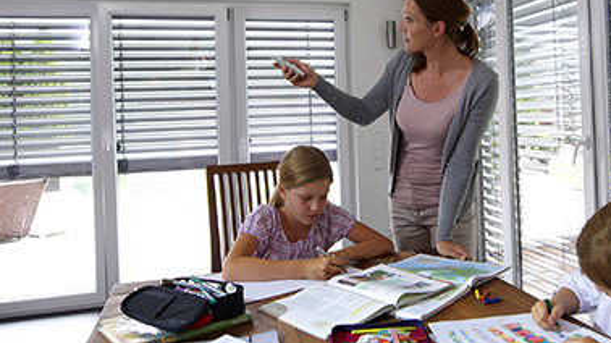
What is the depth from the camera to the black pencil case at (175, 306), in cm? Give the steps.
Edges: (126, 316), (242, 286)
Actual span across the line of sight ≈ 23.8 cm
Span in the image = √((242 - 126)² + (316 - 286)²) = 120 px
Focal length ≈ 620 px
Depth = focal length × actual span / span in the image = 620 × 23.8 / 120 = 123.0 cm
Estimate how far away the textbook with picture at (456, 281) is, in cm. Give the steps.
Edges: (391, 265), (507, 270)
Actual span across the line of sight ≈ 27.8 cm
Span in the image = √((507 - 391)² + (270 - 265)²) = 116 px
Depth = focal length × actual span / span in the image = 620 × 27.8 / 116 = 148.6 cm
